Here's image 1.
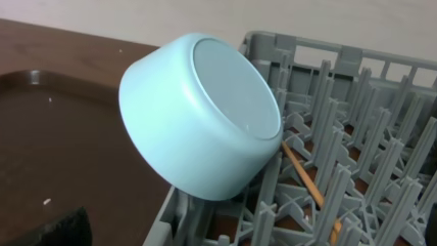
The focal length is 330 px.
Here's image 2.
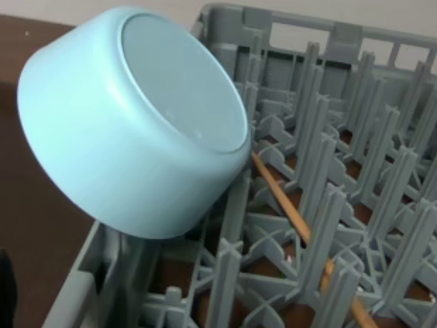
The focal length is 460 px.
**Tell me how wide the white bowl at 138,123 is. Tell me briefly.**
10.2 centimetres

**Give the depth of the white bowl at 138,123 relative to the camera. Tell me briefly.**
17.9 centimetres.

